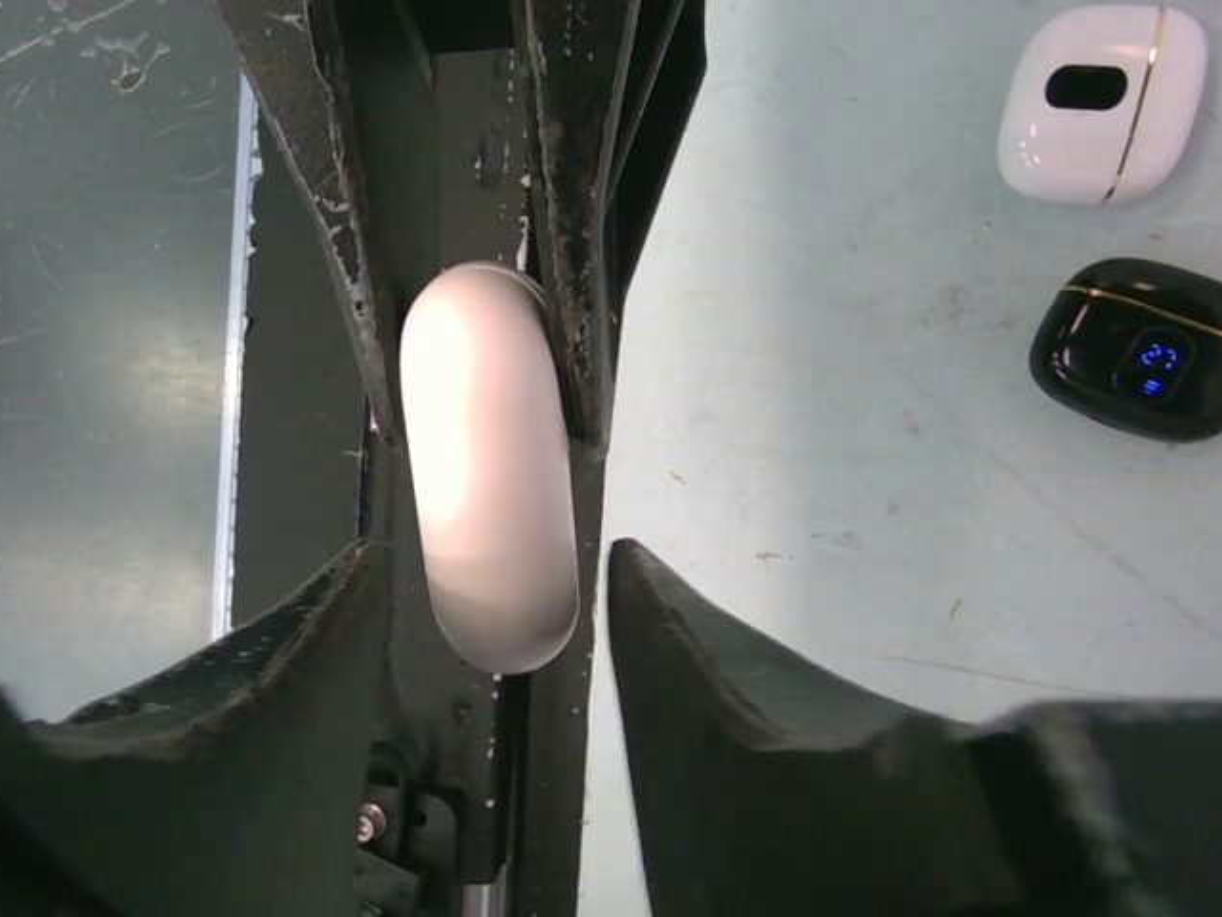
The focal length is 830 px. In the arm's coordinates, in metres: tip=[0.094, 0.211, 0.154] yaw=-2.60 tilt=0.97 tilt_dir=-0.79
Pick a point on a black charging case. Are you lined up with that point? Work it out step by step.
Black charging case: at (1156, 344)
Going straight down, the gripper lands at: (493, 558)
Error right in the picture ≈ 0.145 m
Error up in the picture ≈ 0.051 m
Picture right, in the arm's axes = (cos(yaw), sin(yaw)) = (cos(-2.60), sin(-2.60)) = (-0.857, -0.516)
Picture up, in the arm's axes = (-sin(yaw), cos(yaw)) = (0.516, -0.857)
Move = error right × picture right + error up × picture up = 0.145 × (-0.857, -0.516) + 0.051 × (0.516, -0.857) = (-0.098, -0.119) m
Goal = tip + move = (0.094, 0.211) + (-0.098, -0.119) = (-0.004, 0.092) m
Length of the move = √((-0.098)² + (-0.119)²) = 0.154 m
Lined up (within 0.02 m)? 0.154 ≥ 0.02, so no
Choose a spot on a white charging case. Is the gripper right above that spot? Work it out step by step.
White charging case: at (1106, 90)
Going straight down, the gripper lands at: (493, 558)
Error right in the picture ≈ 0.135 m
Error up in the picture ≈ 0.120 m
Picture right, in the arm's axes = (cos(yaw), sin(yaw)) = (cos(-2.60), sin(-2.60)) = (-0.857, -0.516)
Picture up, in the arm's axes = (-sin(yaw), cos(yaw)) = (0.516, -0.857)
Move = error right × picture right + error up × picture up = 0.135 × (-0.857, -0.516) + 0.120 × (0.516, -0.857) = (-0.054, -0.172) m
Goal = tip + move = (0.094, 0.211) + (-0.054, -0.172) = (0.040, 0.039) m
Length of the move = √((-0.054)² + (-0.172)²) = 0.180 m
Lined up (within 0.02 m)? 0.180 ≥ 0.02, so no
